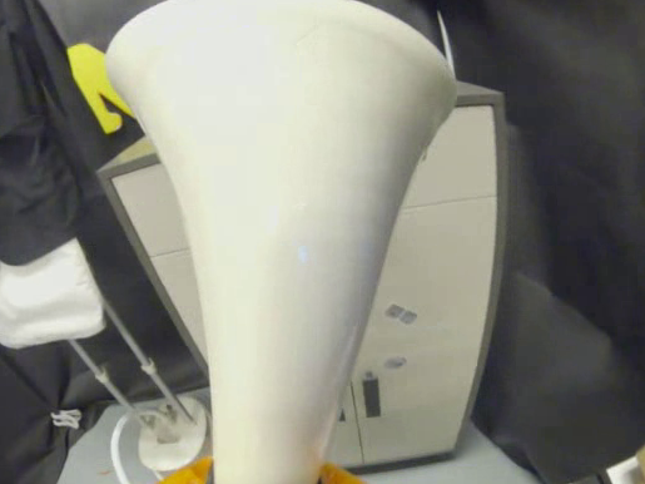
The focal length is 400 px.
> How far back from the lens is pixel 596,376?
616 millimetres.
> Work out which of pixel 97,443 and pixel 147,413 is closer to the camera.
Pixel 147,413.
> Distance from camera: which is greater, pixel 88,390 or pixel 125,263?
Pixel 88,390.
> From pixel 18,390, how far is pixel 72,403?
262 millimetres.
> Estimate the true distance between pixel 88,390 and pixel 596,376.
1744 millimetres.
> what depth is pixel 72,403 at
1363 millimetres.
